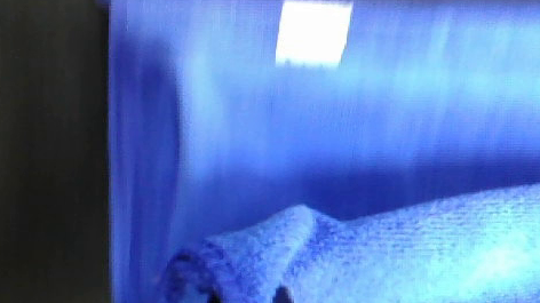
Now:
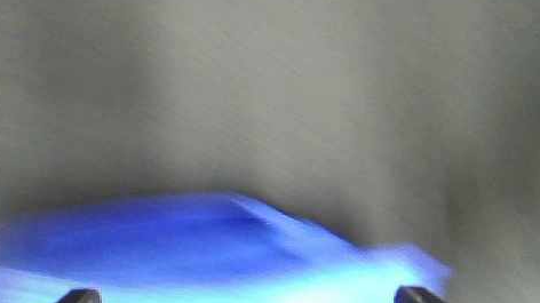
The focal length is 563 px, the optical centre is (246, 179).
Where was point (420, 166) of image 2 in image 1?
out of view
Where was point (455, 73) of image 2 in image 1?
out of view
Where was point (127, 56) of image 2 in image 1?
out of view
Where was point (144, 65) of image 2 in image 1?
out of view
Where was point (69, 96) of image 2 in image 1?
out of view
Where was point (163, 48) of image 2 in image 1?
out of view
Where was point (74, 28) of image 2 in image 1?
out of view
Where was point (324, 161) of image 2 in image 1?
out of view
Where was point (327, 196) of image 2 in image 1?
out of view
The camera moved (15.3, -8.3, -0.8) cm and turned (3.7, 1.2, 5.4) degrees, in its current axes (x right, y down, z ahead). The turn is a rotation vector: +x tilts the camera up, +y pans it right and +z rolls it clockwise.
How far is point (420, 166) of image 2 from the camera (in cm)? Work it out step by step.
Same point in image 1: out of view, so can't triangulate
Estimated depth ~ 31.6 cm
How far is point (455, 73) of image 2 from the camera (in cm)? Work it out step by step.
Same point in image 1: out of view, so can't triangulate
Estimated depth ~ 32.7 cm
